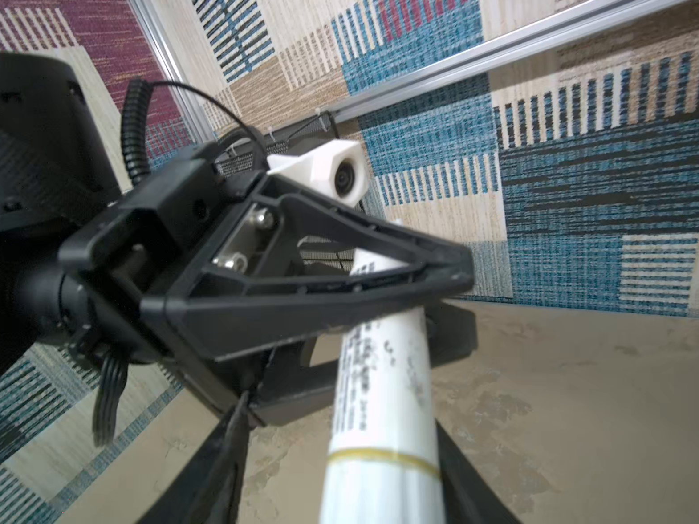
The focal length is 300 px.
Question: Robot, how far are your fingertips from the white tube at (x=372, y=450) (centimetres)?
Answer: That's about 3.7 centimetres.

